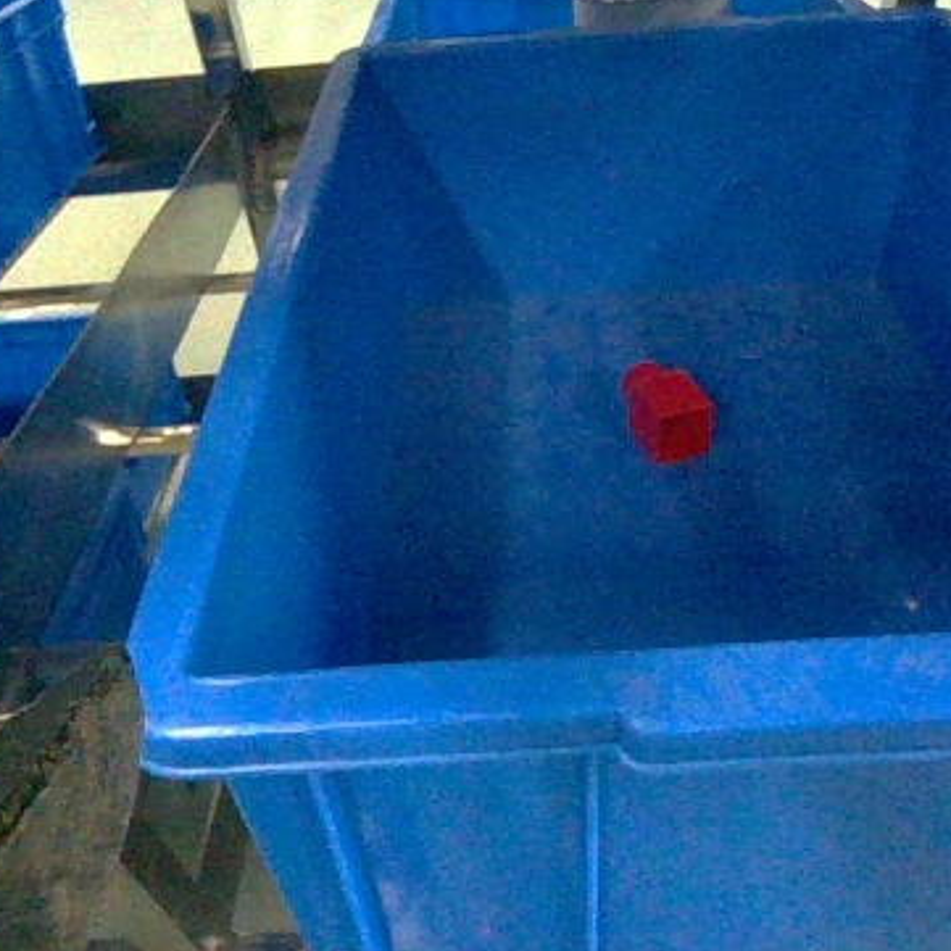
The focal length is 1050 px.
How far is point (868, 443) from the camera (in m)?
0.561
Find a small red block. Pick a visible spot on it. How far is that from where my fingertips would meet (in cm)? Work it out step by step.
Where the fingertips would meet: at (584, 685), depth ≈ 10.1 cm
Small red block: at (667, 412), depth ≈ 54.8 cm
Forward = object depth - fingertip depth = 54.8 - 10.1 = 44.7 cm
Right of the fingertips ≈ 8.3 cm
Down from the fingertips ≈ -4.2 cm
Distance = sqrt(forward^2 + right^2 + down^2) = sqrt(44.7^2 + 8.3^2 + (-4.2)^2) = 45.7 cm
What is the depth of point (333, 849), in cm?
27.3
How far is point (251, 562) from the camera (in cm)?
30.7
